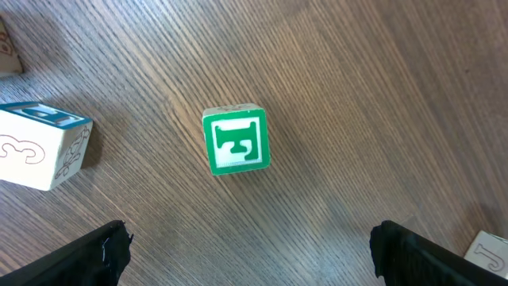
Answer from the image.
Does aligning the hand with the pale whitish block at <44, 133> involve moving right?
No.
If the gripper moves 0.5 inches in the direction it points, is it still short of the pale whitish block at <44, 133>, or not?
Yes.
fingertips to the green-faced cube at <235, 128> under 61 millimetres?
Yes.
